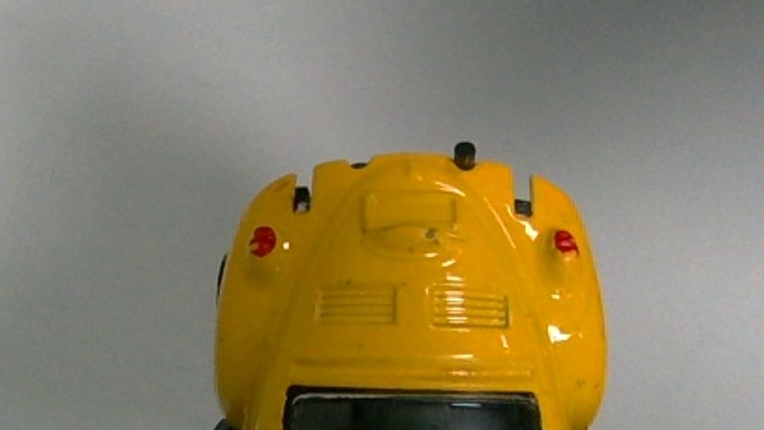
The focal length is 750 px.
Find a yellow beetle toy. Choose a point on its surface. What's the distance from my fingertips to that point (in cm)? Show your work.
Where the fingertips would meet: at (380, 426), depth: about 10.2 cm
Yellow beetle toy: at (412, 427), depth: about 7.5 cm
Forward = object depth - fingertip depth = 7.5 - 10.2 = -2.7 cm
Right of the fingertips: about 0.1 cm
Down from the fingertips: about -0.6 cm
Distance = sqrt(forward^2 + right^2 + down^2) = sqrt((-2.7)^2 + 0.1^2 + (-0.6)^2) = 2.8 cm
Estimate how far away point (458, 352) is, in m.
0.08
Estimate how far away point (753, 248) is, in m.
0.24
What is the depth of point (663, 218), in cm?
24.4
